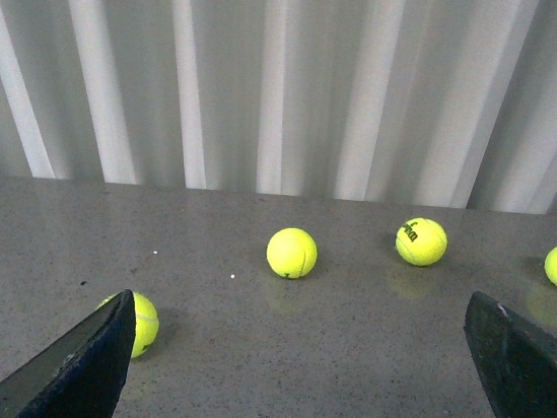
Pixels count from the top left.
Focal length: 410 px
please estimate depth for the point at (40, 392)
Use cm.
6.3

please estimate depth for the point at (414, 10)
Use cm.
61.0

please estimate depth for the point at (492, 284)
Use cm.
57.7

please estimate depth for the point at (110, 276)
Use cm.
52.1

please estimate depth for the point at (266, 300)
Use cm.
50.6

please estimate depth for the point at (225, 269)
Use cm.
55.5

